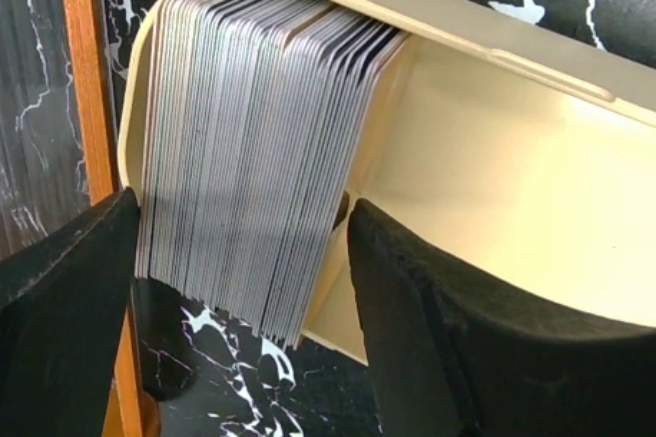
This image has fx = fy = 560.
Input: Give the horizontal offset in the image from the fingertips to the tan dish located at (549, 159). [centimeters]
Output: Should be 8.6 cm to the right.
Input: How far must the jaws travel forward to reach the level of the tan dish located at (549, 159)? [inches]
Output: Looks like 0.6 in.
